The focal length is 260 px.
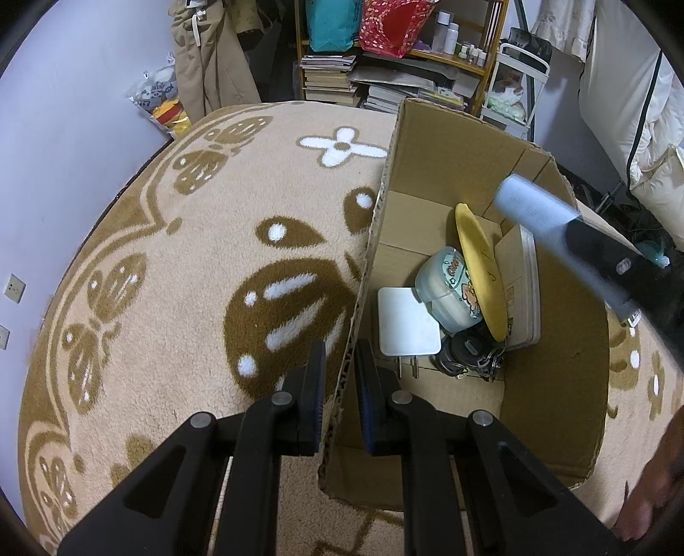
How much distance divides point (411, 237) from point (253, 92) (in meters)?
0.947

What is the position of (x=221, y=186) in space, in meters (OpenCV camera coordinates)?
(-0.135, -0.108, 0.272)

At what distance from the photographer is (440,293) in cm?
16.2

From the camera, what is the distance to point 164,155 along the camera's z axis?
333 millimetres

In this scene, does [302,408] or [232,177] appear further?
[232,177]

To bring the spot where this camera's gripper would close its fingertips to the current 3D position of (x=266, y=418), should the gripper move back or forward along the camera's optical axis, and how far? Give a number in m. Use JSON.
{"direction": "back", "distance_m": 0.063}

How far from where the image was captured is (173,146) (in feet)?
1.139

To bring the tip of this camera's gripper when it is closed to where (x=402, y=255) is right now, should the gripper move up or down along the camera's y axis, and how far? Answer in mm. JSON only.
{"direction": "up", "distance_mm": 55}

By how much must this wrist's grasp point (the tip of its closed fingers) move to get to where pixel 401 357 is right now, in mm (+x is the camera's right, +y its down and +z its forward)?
(47, 23, 55)

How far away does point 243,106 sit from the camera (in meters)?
0.398

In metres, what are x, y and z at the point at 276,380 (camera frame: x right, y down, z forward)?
(-0.044, 0.073, 0.177)

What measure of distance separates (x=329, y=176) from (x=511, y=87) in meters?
0.924

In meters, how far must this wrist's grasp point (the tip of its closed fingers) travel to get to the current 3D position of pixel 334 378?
0.058

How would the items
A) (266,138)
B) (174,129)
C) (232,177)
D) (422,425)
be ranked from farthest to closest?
(174,129) > (266,138) > (232,177) > (422,425)

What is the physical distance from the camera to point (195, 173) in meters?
0.295

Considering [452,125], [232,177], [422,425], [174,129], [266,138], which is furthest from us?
[174,129]

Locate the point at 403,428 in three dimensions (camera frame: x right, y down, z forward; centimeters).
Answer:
(1.9, 4.4, 6.7)

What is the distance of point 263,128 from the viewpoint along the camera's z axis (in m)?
0.334

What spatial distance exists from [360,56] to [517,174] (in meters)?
0.904

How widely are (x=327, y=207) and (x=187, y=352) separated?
7.17 inches

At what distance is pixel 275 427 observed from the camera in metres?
0.066

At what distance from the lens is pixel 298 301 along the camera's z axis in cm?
20.3

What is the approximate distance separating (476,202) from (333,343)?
7.72 inches

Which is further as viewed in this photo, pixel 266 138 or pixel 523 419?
pixel 266 138

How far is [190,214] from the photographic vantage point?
253mm

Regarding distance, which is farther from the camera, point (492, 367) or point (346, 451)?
point (492, 367)

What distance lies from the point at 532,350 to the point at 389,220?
0.169m
